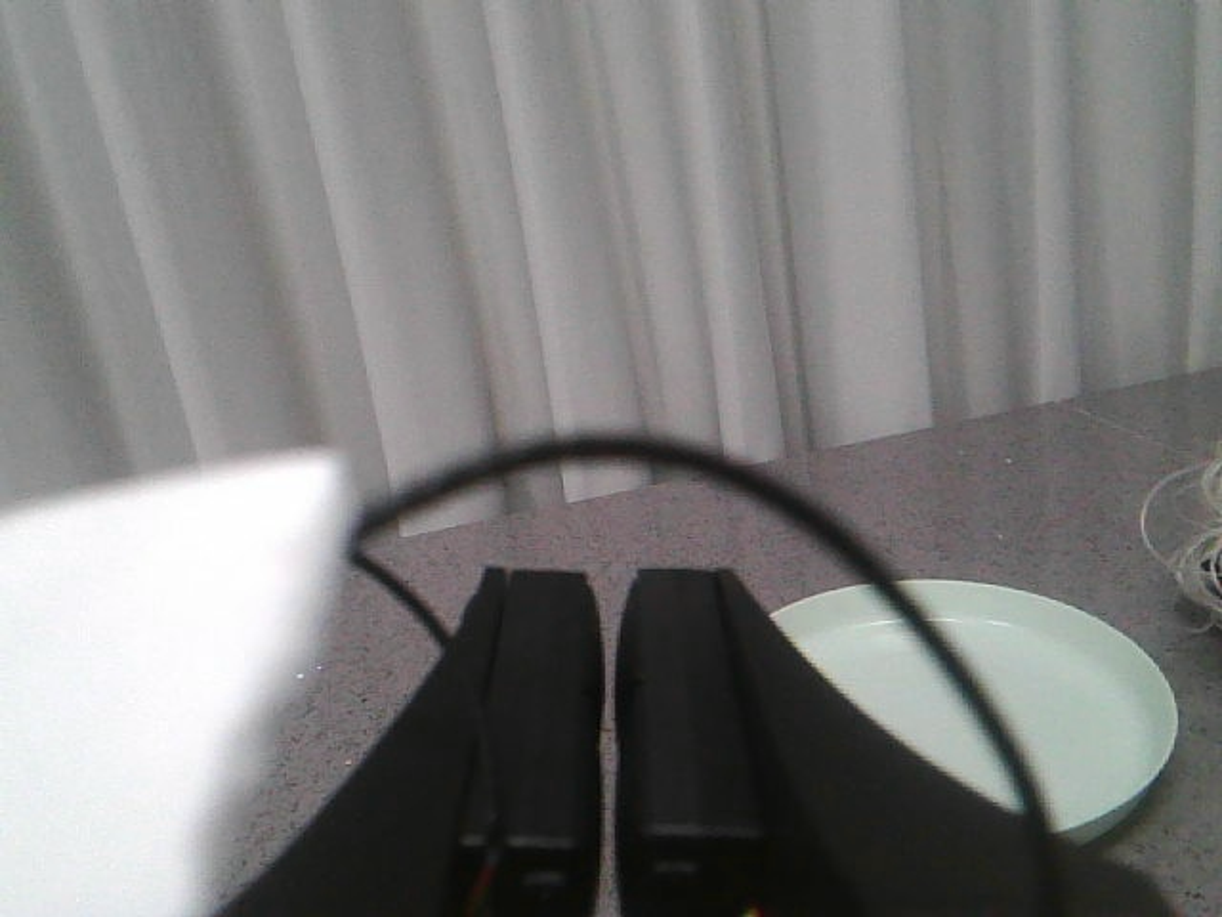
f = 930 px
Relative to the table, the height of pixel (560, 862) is 21 cm.
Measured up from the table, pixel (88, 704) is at 17 cm.
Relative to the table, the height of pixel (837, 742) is 21 cm.
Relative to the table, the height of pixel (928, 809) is 21 cm.
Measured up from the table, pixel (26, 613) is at 18 cm.
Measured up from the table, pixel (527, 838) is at 21 cm.
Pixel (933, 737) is 0 cm above the table.
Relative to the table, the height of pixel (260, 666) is 17 cm.
